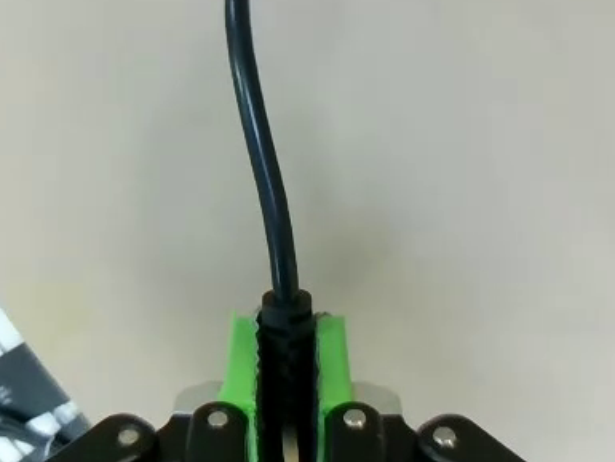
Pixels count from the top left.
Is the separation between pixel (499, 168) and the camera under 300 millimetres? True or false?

True.

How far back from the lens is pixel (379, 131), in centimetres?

25.7

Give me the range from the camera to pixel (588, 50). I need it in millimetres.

245

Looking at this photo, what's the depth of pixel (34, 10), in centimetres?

26.0

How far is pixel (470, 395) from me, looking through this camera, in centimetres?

26.8

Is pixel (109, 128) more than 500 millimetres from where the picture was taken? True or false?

False.

